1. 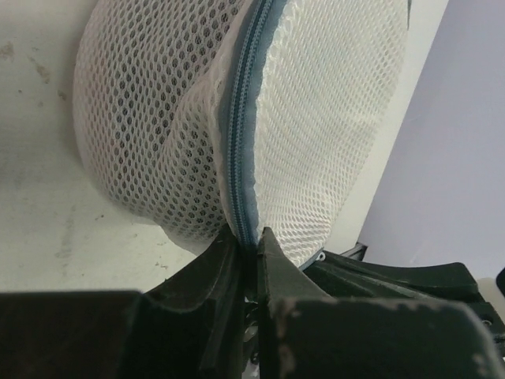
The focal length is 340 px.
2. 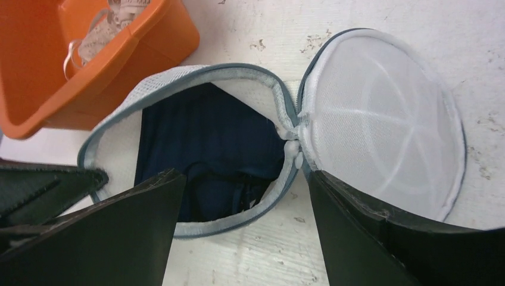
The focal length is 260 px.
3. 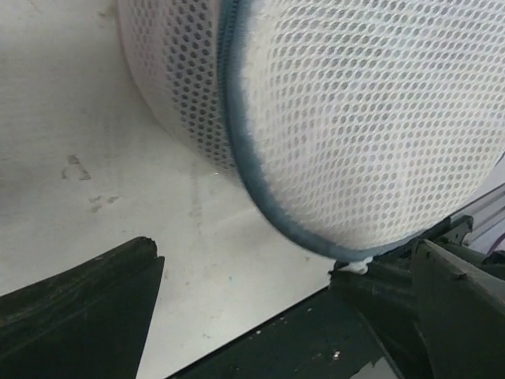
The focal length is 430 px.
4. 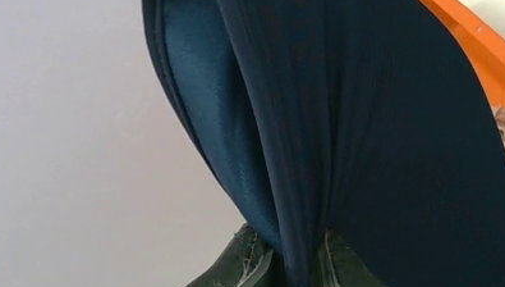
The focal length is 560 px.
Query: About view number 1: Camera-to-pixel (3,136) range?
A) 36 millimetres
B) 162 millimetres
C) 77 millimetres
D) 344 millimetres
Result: B)
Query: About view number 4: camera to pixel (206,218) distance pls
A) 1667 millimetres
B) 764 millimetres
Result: B)
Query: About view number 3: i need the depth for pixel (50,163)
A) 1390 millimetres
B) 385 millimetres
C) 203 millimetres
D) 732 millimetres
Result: C)
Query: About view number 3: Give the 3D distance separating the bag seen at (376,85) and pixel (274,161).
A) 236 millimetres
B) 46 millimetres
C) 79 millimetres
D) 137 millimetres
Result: B)
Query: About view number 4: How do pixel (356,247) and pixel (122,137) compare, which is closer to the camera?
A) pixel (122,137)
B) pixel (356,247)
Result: B)
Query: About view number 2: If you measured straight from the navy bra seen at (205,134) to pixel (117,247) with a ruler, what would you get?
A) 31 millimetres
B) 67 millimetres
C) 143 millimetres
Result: C)
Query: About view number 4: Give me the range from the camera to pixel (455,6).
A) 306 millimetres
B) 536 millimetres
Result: B)
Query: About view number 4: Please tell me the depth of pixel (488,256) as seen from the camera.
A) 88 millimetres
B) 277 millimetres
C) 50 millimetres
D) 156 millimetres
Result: D)
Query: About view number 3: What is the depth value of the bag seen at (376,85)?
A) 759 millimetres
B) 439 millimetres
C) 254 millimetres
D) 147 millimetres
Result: D)
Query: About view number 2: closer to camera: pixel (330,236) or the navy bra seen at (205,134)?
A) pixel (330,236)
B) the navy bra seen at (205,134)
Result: A)
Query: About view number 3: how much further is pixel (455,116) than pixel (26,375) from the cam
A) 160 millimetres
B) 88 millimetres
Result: B)
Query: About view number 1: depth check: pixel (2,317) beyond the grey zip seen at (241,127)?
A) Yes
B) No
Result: B)
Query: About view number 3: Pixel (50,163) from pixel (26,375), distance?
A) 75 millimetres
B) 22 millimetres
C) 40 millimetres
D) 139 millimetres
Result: D)
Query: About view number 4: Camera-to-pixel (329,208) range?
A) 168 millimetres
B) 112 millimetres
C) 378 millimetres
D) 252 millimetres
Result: B)
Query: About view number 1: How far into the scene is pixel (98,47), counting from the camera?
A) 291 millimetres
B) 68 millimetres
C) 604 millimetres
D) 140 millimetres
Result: D)
